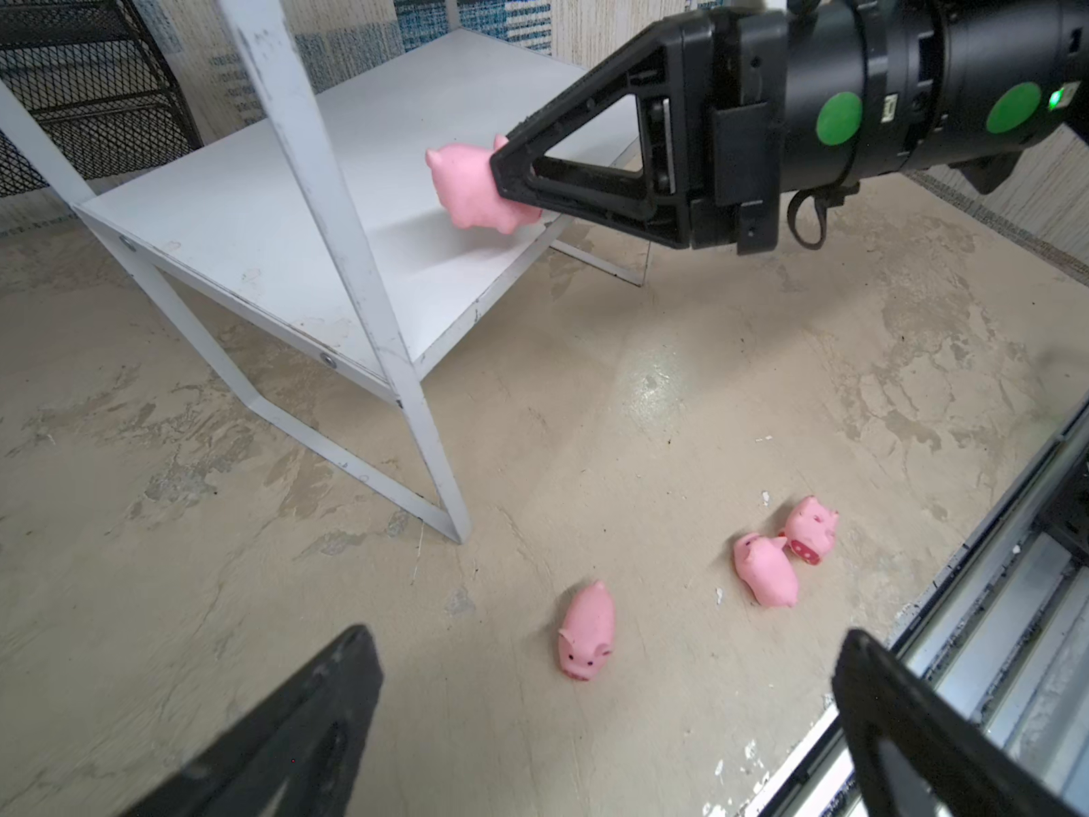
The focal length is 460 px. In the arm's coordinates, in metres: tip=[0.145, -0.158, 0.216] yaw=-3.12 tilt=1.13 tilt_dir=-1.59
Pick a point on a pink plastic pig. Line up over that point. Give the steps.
Pink plastic pig: pixel (458, 163)
Going straight down, the gripper lands at: (578, 735)
Gap right in the picture: about -0.059 m
Gap up in the picture: about 0.157 m
Picture right, in the arm's axes = (cos(yaw), sin(yaw)) = (cos(-3.12), sin(-3.12)) = (-1.000, -0.022)
Picture up, in the arm's axes = (-sin(yaw), cos(yaw)) = (0.022, -1.000)
Move = gap right * picture right + gap up * picture up = -0.059 * (-1.000, -0.022) + 0.157 * (0.022, -1.000) = (0.062, -0.156) m
Goal = tip + move = (0.145, -0.158) + (0.062, -0.156) = (0.207, -0.314) m
Length of the move = sqrt(0.062^2 + (-0.156)^2) = 0.168 m
Already lined up (within 0.02 m)? 0.168 >= 0.02, so no
